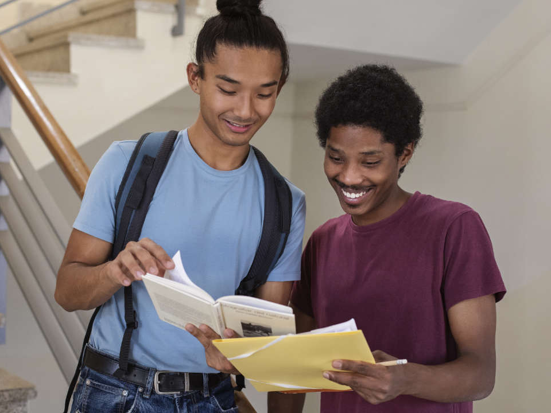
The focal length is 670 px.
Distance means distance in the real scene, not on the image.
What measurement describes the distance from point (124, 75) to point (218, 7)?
186cm

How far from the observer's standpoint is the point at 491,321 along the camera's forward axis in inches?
45.8

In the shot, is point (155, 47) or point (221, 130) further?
point (155, 47)

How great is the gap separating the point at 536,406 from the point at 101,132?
7.71 ft

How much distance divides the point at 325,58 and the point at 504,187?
1096mm

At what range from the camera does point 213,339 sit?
3.33ft

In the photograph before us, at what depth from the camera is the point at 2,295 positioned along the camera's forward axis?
2.58m

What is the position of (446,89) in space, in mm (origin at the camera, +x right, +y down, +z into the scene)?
(928, -634, 3645)

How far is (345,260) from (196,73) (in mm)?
465

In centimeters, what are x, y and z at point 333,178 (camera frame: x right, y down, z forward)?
(11, -5, 129)

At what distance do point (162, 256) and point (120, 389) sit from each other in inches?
13.1

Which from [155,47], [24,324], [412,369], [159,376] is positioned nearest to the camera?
[412,369]

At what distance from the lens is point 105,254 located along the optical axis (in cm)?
121

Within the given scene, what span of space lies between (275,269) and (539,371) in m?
2.23

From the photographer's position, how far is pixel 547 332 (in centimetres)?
306

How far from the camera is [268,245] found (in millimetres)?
1282

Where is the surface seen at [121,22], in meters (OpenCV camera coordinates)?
(-0.75, -0.89, 3.28)

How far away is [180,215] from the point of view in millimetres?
1242

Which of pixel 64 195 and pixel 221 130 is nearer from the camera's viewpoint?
pixel 221 130

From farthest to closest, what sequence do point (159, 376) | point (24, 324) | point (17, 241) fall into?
point (24, 324), point (17, 241), point (159, 376)

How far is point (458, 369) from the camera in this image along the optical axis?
1111mm

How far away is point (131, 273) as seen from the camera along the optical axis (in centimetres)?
107

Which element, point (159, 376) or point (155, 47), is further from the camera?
point (155, 47)
